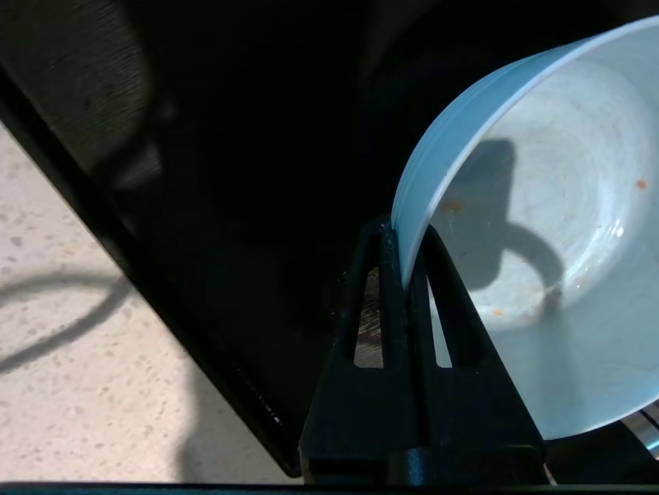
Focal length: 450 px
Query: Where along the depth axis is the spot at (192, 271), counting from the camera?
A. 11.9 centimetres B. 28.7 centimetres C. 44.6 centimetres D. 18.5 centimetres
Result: D.
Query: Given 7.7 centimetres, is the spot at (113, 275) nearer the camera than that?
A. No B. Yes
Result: A.
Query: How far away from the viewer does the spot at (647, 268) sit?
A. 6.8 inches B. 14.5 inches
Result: A.
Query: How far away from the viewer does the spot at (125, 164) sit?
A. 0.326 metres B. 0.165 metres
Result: B.
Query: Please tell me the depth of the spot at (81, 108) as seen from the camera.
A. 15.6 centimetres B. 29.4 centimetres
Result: A.
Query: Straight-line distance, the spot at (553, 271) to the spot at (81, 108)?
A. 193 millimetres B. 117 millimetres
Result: A.
